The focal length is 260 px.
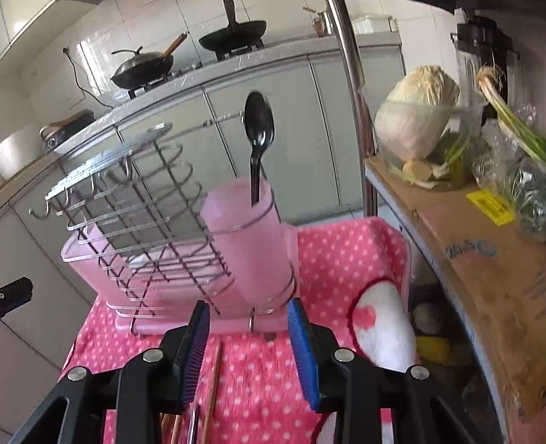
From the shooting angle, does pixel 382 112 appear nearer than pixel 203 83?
Yes

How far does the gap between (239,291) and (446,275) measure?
0.801 ft

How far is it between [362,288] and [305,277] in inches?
3.10

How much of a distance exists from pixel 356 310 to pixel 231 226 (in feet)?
0.59

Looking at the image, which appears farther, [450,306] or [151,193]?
[151,193]

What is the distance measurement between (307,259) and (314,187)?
0.77 metres

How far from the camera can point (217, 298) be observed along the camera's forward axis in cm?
27.0

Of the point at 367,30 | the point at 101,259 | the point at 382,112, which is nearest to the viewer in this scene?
the point at 101,259

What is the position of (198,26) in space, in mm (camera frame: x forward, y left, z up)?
(1080, 369, 1079)

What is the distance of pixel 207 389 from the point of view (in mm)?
237

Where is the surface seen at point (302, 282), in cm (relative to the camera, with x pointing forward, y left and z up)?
(33.1, -3.9, -7.8)

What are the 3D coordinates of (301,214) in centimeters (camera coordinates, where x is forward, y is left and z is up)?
(116.7, -12.9, 3.4)

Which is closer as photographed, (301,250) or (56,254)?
(301,250)

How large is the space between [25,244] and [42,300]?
0.746ft

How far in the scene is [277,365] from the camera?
24.8 cm

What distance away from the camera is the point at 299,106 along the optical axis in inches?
34.90

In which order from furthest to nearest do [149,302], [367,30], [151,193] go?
[151,193] > [367,30] > [149,302]

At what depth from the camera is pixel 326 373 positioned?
0.234 ft

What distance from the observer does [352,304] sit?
0.28 metres

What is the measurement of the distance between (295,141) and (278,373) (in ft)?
2.84

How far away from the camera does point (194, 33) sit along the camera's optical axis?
110.4 cm

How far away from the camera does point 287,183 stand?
1.07 meters

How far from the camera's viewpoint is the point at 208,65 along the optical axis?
0.77m
